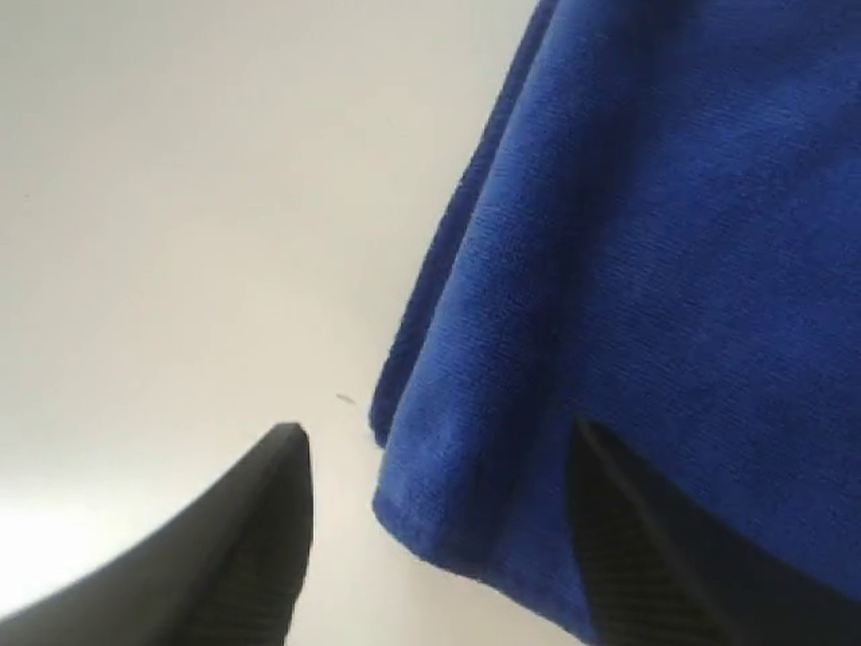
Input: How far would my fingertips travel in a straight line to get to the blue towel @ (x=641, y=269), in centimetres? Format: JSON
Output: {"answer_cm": 6.8}
